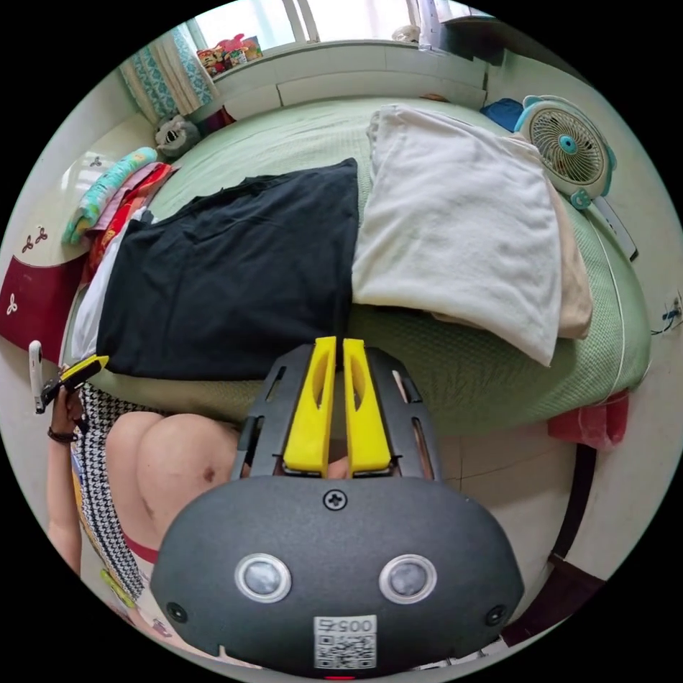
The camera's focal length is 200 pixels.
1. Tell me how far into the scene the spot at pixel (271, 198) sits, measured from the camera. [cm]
The depth is 35 cm.
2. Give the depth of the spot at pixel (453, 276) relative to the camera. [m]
That's 0.14 m.
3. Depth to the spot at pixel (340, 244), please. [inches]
Maybe 10 in.
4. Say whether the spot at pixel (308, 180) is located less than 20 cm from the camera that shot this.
No.
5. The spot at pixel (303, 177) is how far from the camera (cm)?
Estimated at 35 cm.
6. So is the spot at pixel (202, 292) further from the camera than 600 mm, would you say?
No.
